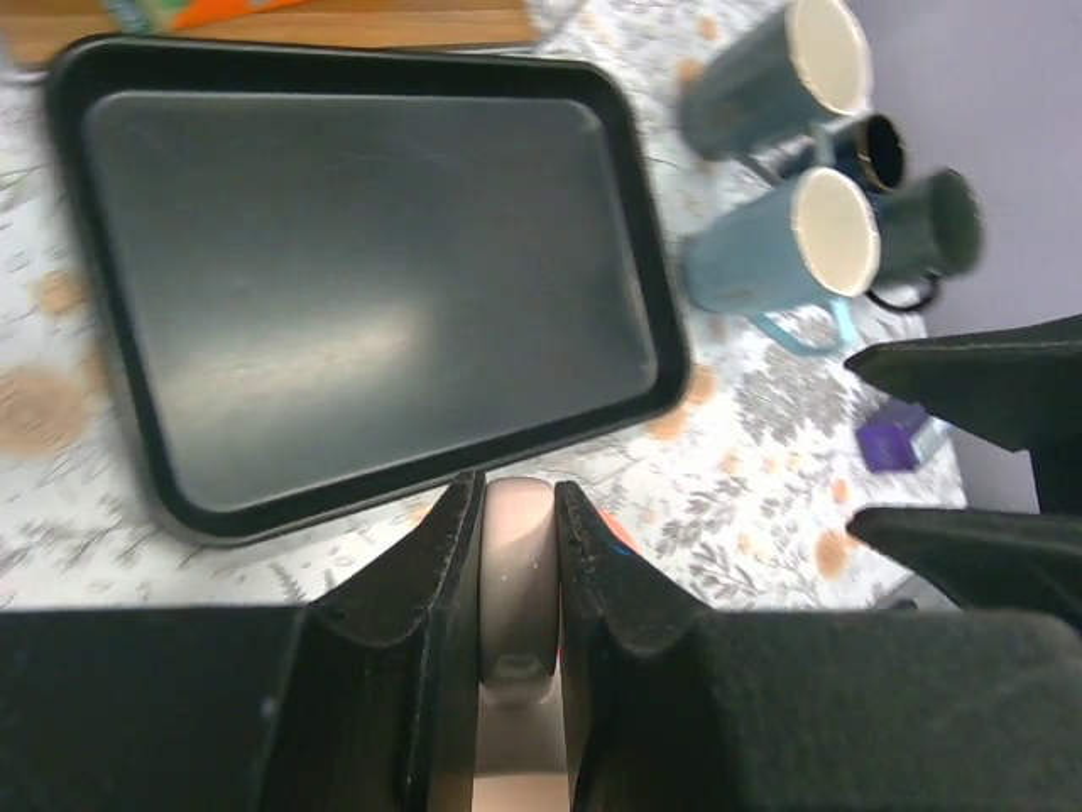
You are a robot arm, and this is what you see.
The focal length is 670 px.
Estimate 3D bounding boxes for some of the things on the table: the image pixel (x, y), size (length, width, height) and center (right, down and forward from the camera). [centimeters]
1. black baking tray: [327, 283]; [33.6, 23.9, 2.0]; [-6.1, -8.1, 38.2] cm

